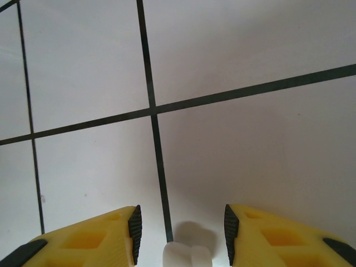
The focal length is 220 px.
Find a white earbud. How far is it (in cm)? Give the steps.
Pixel: (186, 255)
Edges: (163, 254), (210, 254)
Size in the image = 210 - 163 = 47 px
Physical size ≈ 2.3 cm
Distance from the camera = focal length * physical size / size in the image = 220 * 2.3 / 47 = 10.8 cm
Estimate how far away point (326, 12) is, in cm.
8.2
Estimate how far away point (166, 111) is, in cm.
11.0
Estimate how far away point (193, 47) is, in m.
0.104
